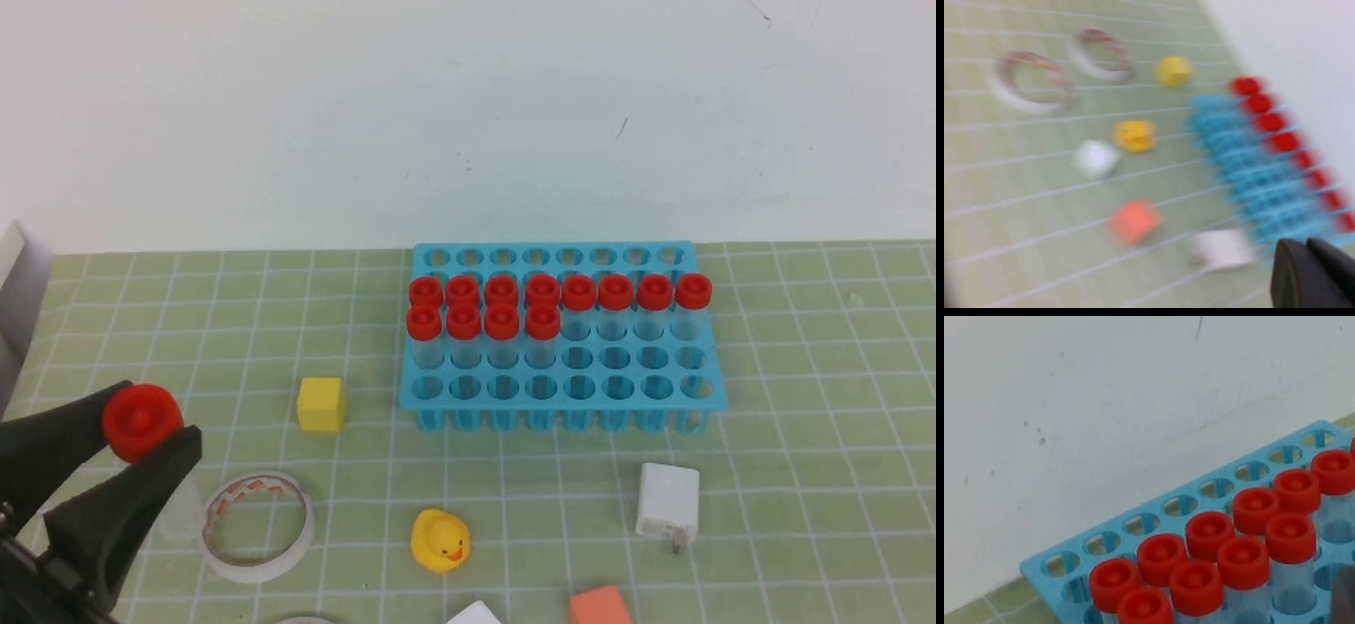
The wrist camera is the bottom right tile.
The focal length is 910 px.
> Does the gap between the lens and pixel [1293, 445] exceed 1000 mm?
no
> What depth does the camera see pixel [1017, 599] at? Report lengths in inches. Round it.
roughly 29 in
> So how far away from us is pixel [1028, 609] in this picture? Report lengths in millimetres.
roughly 728 mm
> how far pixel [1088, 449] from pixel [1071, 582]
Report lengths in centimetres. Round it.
roughly 10 cm
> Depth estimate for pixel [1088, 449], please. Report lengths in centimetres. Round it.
roughly 69 cm
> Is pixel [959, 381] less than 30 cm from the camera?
no
